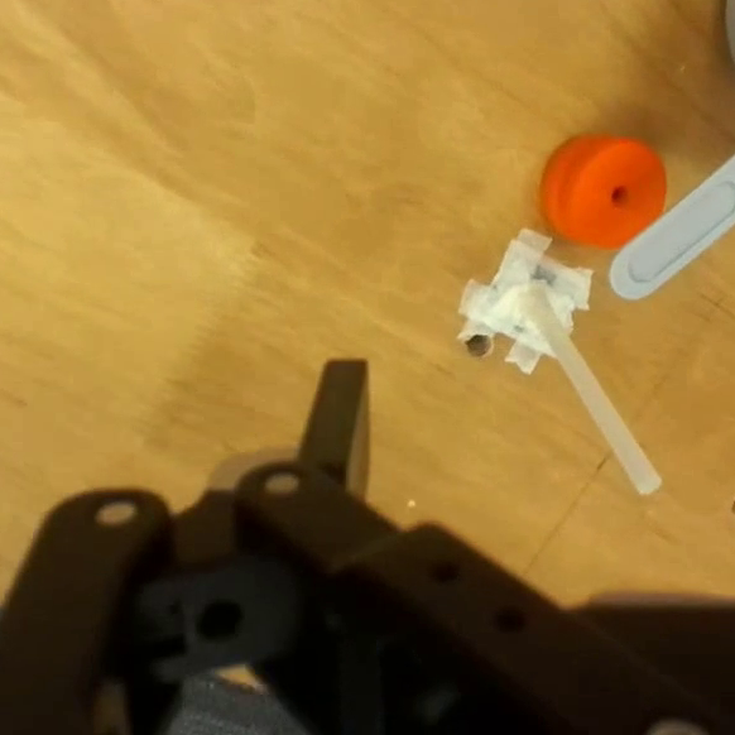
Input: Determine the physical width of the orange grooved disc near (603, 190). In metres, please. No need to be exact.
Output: Maybe 0.04 m.
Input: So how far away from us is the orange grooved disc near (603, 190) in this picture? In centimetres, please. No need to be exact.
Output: The depth is 30 cm.
